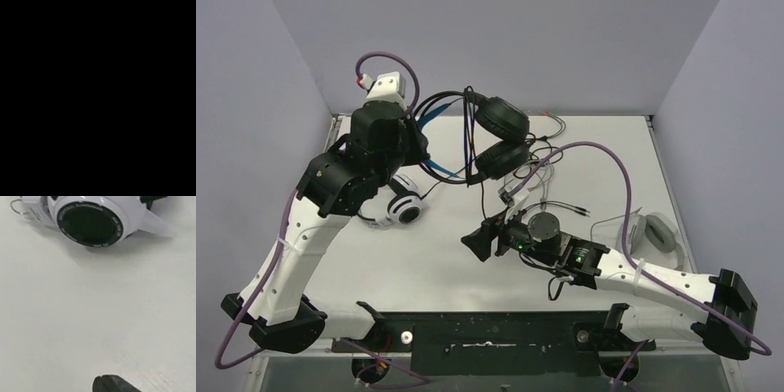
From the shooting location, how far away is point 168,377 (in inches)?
14.96

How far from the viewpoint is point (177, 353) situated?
0.390m

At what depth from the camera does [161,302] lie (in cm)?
42.1

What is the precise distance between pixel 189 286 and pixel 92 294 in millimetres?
94

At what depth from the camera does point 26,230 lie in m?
0.514

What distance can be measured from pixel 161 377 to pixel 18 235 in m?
0.247

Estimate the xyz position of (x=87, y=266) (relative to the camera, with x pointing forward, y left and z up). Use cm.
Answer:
(46.3, 1.3, 2.9)

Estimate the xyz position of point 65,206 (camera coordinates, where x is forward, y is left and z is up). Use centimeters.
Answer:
(40.9, 3.3, 8.2)

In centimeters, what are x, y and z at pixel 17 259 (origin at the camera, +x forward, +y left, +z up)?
(49.4, 9.6, 4.1)

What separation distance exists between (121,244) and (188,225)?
0.223ft

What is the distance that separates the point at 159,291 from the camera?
0.427m

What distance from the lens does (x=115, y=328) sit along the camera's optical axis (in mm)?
417

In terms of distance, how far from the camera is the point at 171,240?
45.5 centimetres

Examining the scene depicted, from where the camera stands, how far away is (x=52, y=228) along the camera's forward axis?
19.68 inches

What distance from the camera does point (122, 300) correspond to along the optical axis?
0.432 m
